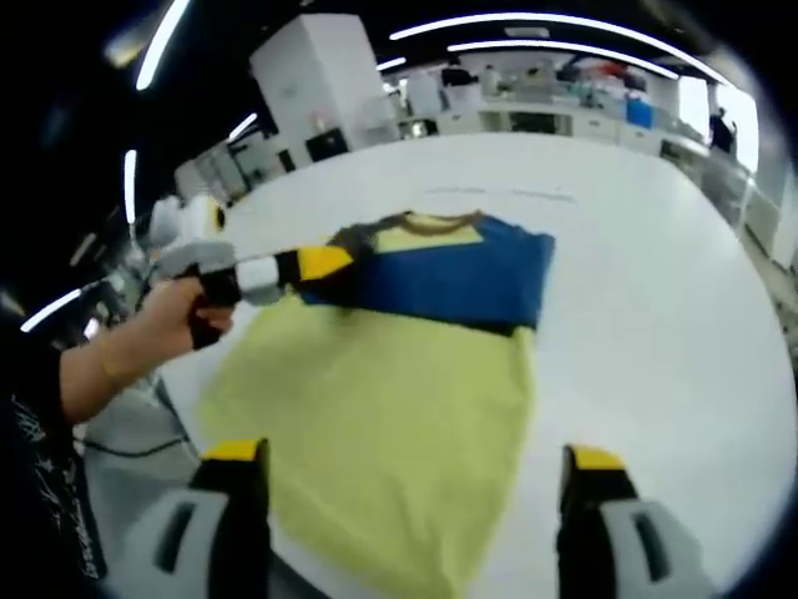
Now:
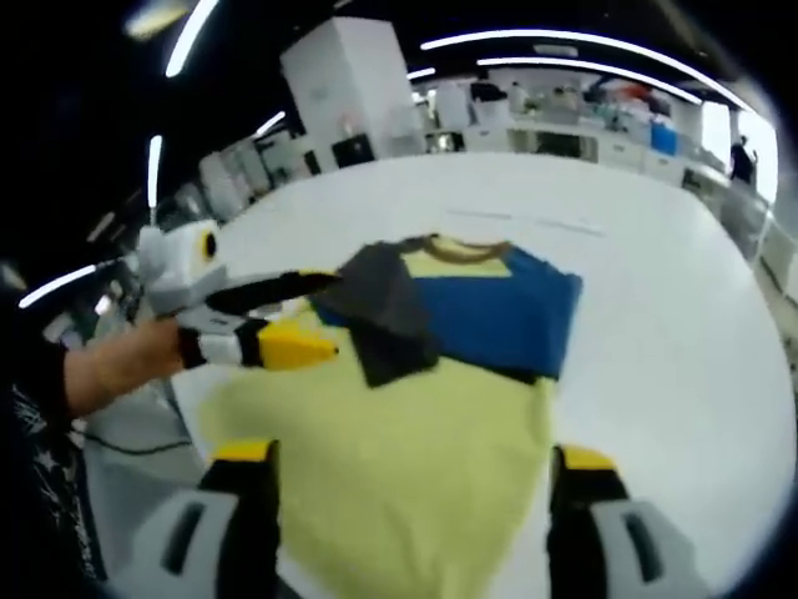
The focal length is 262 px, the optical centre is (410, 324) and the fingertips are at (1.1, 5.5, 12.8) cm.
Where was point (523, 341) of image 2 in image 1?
[497, 298]
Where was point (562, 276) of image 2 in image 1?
[534, 237]
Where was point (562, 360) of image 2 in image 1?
[539, 312]
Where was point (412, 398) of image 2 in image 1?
[398, 364]
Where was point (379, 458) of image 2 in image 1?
[371, 425]
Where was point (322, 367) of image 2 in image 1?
[310, 346]
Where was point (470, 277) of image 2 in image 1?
[444, 246]
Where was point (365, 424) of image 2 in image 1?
[355, 394]
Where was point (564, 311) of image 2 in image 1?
[537, 267]
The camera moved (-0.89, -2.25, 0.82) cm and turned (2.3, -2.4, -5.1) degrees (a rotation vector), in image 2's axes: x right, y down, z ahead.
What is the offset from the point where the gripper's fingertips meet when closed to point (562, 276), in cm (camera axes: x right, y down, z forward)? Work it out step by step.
Match in image 1: (534, 237)
Lens distortion: too large to triangulate
Estimated depth ≈ 27.0 cm
Right of the camera ≈ 18.1 cm
Down from the camera ≈ -5.8 cm
From the fingertips = (right, down, depth) − fingertips = (18.1, -5.8, 27.0) − (1.1, 5.5, 12.8) = (17.0, -11.3, 14.2) cm
If I closed now, would that point be between the fingertips? no
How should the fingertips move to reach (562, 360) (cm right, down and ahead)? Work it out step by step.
Match in image 1: (539, 312)
Lens distortion: too large to triangulate
Estimated depth ≈ 19.8 cm
Right of the camera ≈ 13.2 cm
Down from the camera ≈ 3.0 cm
From the fingertips = (right, down, depth) − fingertips = (13.2, 3.0, 19.8) − (1.1, 5.5, 12.8) = (12.1, -2.5, 7.0) cm
If I closed now, would that point be between the fingertips? no
